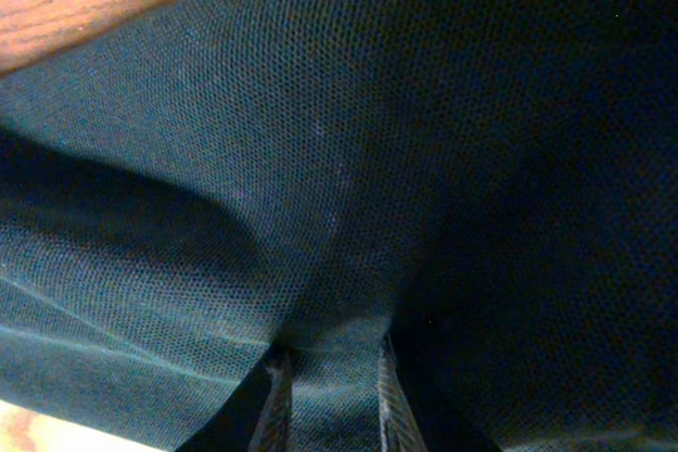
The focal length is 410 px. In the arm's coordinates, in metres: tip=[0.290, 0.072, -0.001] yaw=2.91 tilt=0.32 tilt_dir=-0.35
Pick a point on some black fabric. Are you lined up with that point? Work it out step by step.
Black fabric: at (279, 170)
Spot straight below the gripper: (342, 352)
Gap right in the picture ≈ -0.016 m
Gap up in the picture ≈ 0.045 m
Picture right, in the arm's axes = (cos(yaw), sin(yaw)) = (cos(2.91), sin(2.91)) = (-0.973, 0.230)
Picture up, in the arm's axes = (-sin(yaw), cos(yaw)) = (-0.230, -0.973)
Move = gap right × picture right + gap up × picture up = -0.016 × (-0.973, 0.230) + 0.045 × (-0.230, -0.973) = (0.005, -0.047) m
New position = tip + move = (0.290, 0.072) + (0.005, -0.047) = (0.295, 0.025) m
Distance to move = √(0.005² + (-0.047)²) = 0.047 m
Lined up (within 0.02 m)? 0.047 ≥ 0.02, so no
